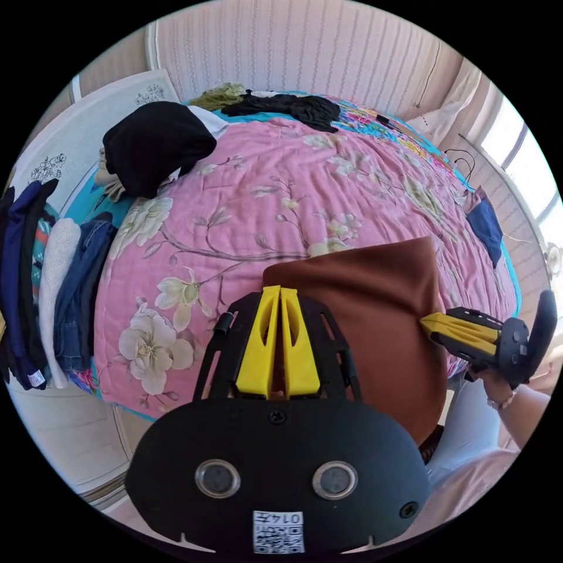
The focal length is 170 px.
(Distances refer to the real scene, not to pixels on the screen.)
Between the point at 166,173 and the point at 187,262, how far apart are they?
0.694 ft

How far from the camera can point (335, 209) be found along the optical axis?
0.919ft

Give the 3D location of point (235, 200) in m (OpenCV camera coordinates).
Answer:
(-0.087, -0.159, 0.273)

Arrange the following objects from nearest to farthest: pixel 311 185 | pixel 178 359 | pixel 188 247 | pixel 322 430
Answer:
pixel 322 430 → pixel 178 359 → pixel 188 247 → pixel 311 185

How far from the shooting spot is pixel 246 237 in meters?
0.24

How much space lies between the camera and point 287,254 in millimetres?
240

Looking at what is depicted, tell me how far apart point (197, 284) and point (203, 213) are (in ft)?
0.46

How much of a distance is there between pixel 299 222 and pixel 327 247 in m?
0.06

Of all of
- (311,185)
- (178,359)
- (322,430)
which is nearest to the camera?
(322,430)

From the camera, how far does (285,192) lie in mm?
283

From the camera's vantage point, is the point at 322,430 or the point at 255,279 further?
the point at 255,279

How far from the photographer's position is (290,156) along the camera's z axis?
33.5 cm

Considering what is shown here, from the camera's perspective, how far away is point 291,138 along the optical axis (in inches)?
14.68

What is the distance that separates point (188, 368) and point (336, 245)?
0.28 meters

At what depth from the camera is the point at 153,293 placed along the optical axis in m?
0.20

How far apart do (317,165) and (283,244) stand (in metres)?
0.27

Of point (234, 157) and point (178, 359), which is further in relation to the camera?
point (234, 157)

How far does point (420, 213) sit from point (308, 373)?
20.08 inches

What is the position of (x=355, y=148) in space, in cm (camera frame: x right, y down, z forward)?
(23.7, -45.1, 39.1)

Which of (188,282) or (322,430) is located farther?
(188,282)

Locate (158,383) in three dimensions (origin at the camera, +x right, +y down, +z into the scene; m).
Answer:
(-0.176, 0.136, 0.170)

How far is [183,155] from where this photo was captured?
8.83 inches

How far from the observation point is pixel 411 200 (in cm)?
35.0
